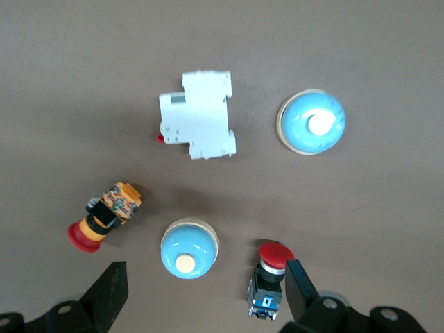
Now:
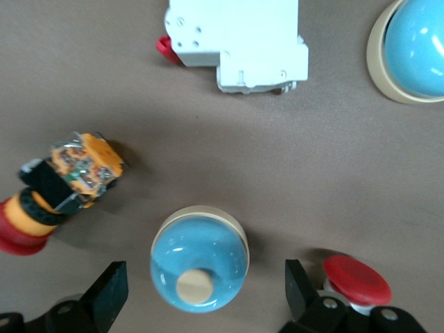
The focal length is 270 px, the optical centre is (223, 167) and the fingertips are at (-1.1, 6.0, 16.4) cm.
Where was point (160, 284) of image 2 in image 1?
[167, 263]
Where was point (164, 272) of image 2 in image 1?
[169, 257]
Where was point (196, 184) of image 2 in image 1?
[184, 205]
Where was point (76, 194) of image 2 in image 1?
[118, 217]
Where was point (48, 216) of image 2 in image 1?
[102, 230]
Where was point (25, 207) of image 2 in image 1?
[90, 225]
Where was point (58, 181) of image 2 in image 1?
[108, 211]
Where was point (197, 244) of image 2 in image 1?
[185, 240]
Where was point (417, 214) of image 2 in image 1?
[316, 215]
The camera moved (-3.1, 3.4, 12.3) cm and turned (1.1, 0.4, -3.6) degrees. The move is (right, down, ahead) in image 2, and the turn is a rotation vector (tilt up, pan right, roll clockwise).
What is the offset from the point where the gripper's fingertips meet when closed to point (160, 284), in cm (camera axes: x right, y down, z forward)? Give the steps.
In image 1: (167, 263)
Lens distortion: small
Corrected for the turn = (167, 263) rotated by (-1.1, -0.4, 3.6) degrees = (159, 265)
Shift in y = 265 − 284 = -19 px
Pixels from centre = 265 − 167 = 98 px
Depth = (focal length × move down − pixels from centre × move ahead) ÷ shift = (270 × 3.4 − 98 × 12.3) ÷ (-19) = (918 − 1205.4) ÷ (-19) = -287.4 ÷ (-19) = 15.1 cm
Right of the camera = (x − centre x) × depth ÷ focal length = (160 − 223) × 15.1 ÷ 270 = -3.5 cm
Down from the camera = (y − centre y) × depth ÷ focal length = (284 − 167) × 15.1 ÷ 270 = 6.5 cm
Offset = (right, down, depth) − fingertips = (-3.5, 6.5, 15.1) − (-1.1, 6.0, 16.4) = (-2.4, 0.5, -1.3) cm
Between the fingers? maybe
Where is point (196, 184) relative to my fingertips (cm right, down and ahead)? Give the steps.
In image 1: (184, 205)
Lens distortion: small
Corrected for the turn = (184, 205) rotated by (-1.1, -0.4, 3.6) degrees = (179, 208)
Shift in y = 208 − 184 = 24 px
Pixels from centre = 208 − 167 = 41 px
Depth = (focal length × move down − pixels from centre × move ahead) ÷ shift = (270 × 3.4 − 41 × 12.3) ÷ 24 = (918 − 504.3) ÷ 24 = 413.7 ÷ 24 = 17.2 cm
Right of the camera = (x − centre x) × depth ÷ focal length = (196 − 223) × 17.2 ÷ 270 = -1.7 cm
Down from the camera = (y − centre y) × depth ÷ focal length = (184 − 167) × 17.2 ÷ 270 = 1.1 cm
Offset = (right, down, depth) − fingertips = (-1.7, 1.1, 17.2) − (-1.1, 6.0, 16.4) = (-0.6, -4.9, 0.8) cm
Between the fingers? no
